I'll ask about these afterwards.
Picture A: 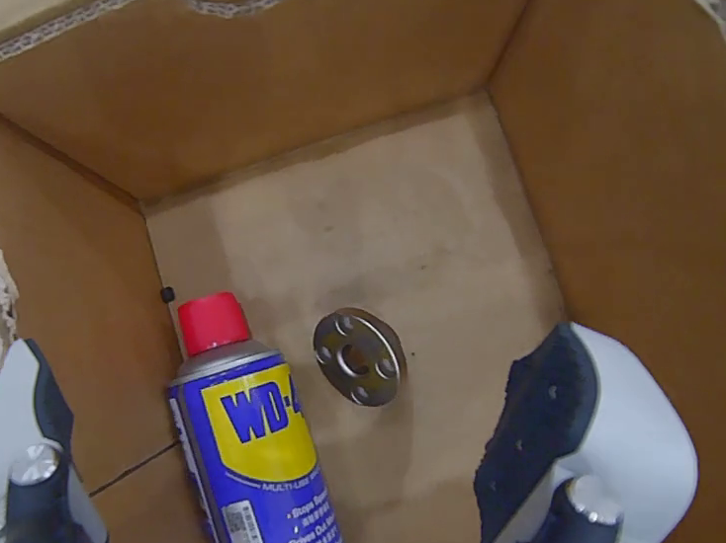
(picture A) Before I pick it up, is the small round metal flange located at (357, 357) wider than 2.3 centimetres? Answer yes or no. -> Yes
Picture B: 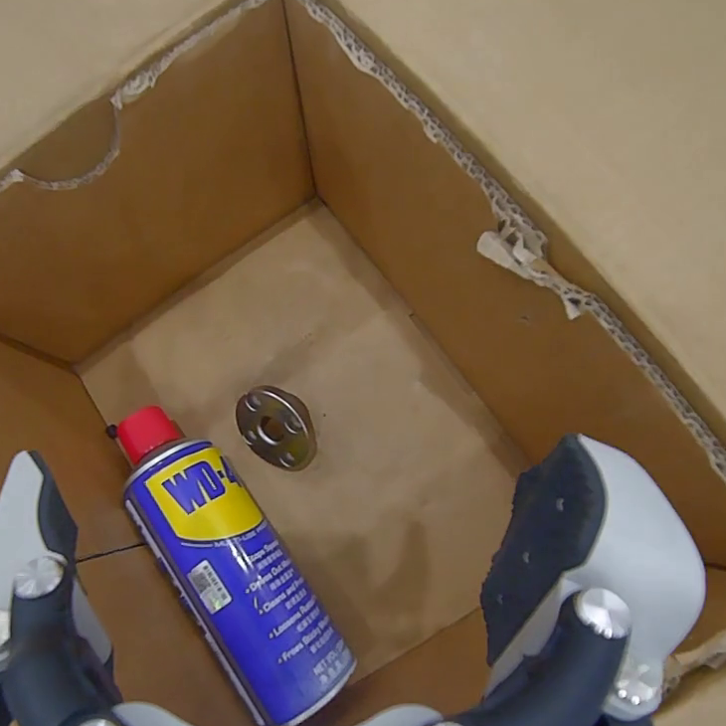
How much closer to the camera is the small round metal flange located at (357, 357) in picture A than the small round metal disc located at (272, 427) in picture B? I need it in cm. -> 4.8 centimetres
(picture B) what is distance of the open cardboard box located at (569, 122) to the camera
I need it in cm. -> 15.2 centimetres
